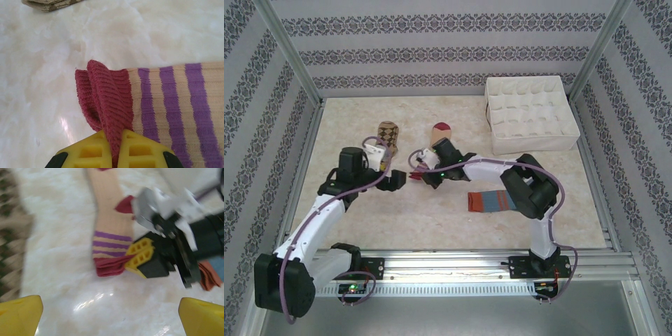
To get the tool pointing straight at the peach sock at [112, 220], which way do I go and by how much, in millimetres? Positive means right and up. (3, 3)
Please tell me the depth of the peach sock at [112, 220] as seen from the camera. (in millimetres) 303
